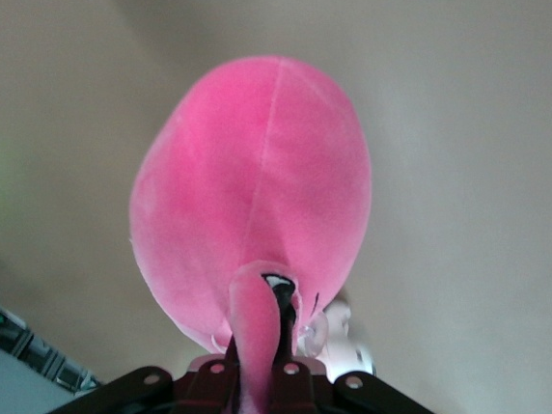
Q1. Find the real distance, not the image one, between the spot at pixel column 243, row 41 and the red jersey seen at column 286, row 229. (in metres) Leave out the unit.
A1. can't see any red jersey

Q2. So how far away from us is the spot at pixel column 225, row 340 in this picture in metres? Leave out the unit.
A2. 0.170

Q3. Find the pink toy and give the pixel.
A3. column 255, row 202

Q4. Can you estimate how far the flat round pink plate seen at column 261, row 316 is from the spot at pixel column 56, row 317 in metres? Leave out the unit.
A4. not in frame

